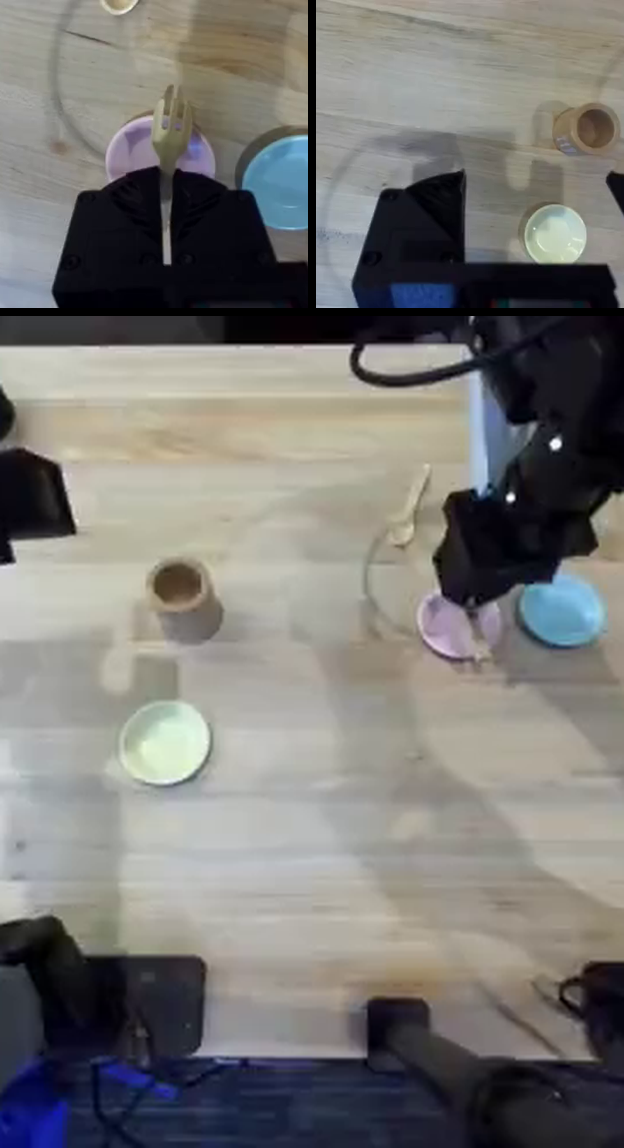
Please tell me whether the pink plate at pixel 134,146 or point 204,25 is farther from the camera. pink plate at pixel 134,146
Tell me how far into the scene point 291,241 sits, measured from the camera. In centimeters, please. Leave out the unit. 25.6
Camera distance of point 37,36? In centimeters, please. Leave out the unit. 20.5
